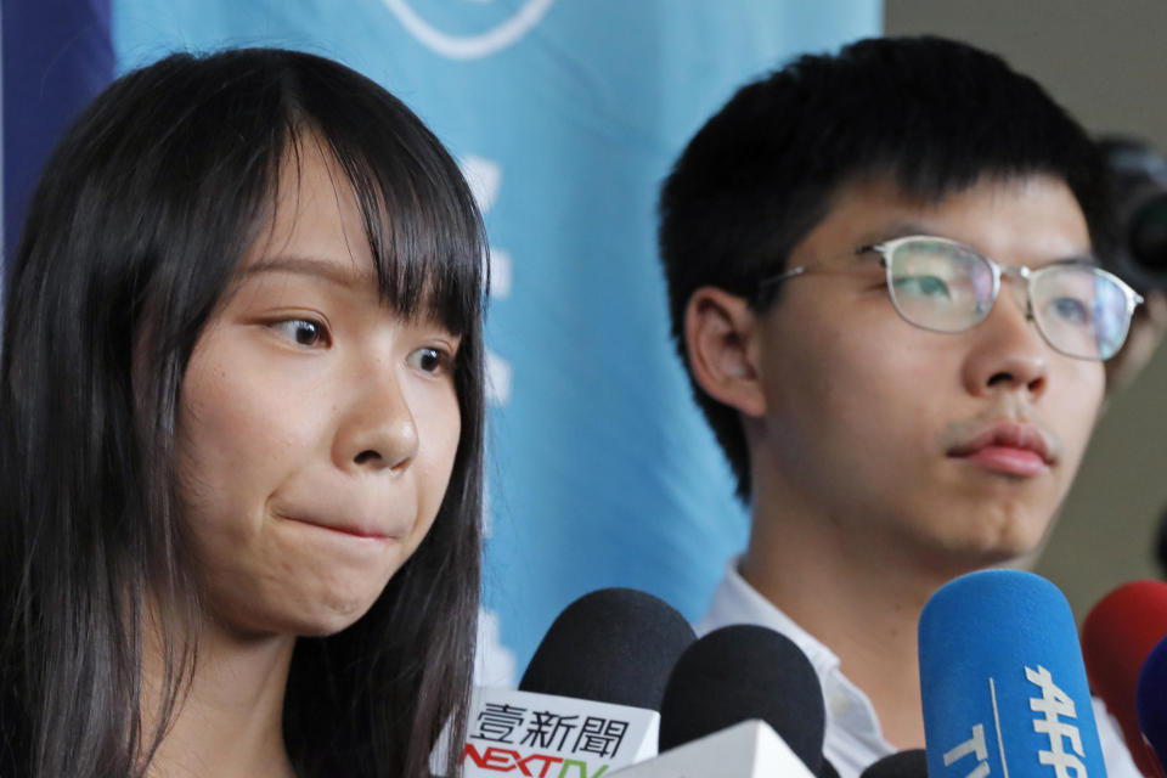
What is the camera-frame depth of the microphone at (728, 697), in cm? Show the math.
Opposite edges: (660, 710), (825, 710)
Actual size across the view ≈ 5.4 cm
Apparent size = 825 − 660 = 165 px
Focal length ≈ 4260 px
Distance = focal length × actual size ÷ apparent size = 4260 × 5.4 ÷ 165 = 139.4 cm
